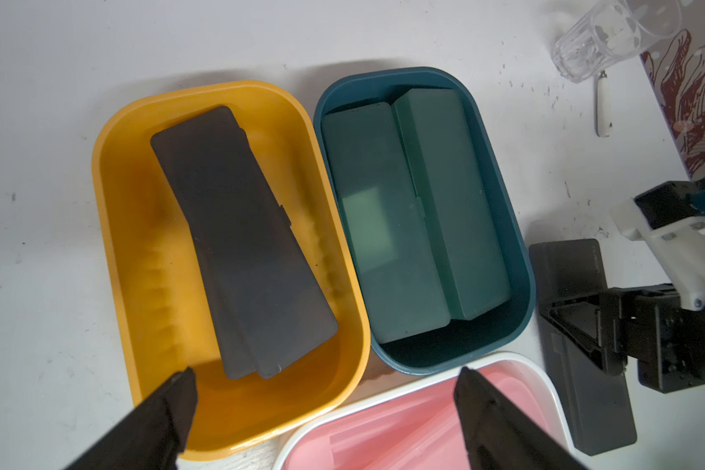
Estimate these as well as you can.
Please report the distance between the fingertips and the rounded yellow plastic tub located at (x=121, y=238). (in cm) Digits only.
18.6
